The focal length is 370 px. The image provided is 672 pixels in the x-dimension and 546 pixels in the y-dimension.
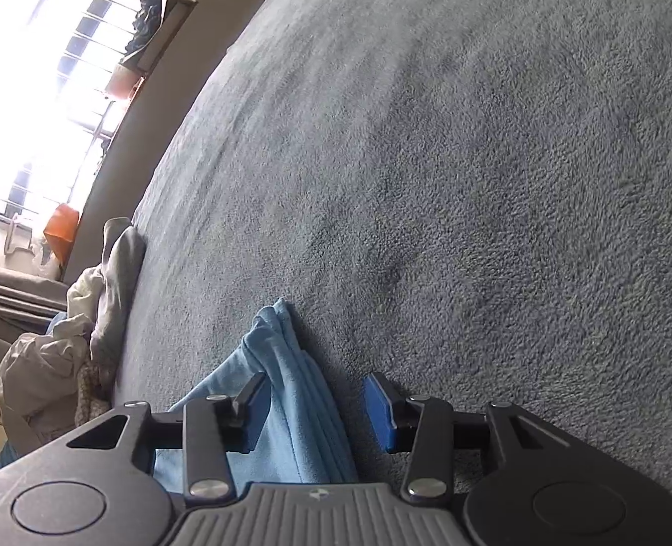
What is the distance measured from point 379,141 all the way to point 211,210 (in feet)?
0.80

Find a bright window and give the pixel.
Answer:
(23,76)

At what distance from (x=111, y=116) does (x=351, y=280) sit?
7.540 ft

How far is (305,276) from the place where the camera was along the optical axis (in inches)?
8.78

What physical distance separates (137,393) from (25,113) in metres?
2.29

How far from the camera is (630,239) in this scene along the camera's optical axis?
0.10m

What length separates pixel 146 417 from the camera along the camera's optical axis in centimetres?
7.5

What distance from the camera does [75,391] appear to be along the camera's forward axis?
1.874 ft

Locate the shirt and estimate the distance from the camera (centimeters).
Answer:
(283, 350), 18.8 centimeters

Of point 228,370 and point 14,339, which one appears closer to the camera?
point 228,370

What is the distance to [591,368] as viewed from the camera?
0.10 m

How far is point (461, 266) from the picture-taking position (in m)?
0.15

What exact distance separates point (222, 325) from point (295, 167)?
0.14 meters

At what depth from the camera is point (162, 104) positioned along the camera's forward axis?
4.276ft

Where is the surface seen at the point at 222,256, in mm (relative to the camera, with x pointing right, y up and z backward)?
(-103, 16, -328)

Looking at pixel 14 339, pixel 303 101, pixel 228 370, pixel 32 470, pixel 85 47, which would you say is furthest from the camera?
pixel 85 47

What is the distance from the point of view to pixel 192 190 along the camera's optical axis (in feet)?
1.56

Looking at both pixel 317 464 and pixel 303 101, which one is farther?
pixel 303 101

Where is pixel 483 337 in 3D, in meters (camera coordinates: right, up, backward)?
(0.056, -0.024, -0.133)
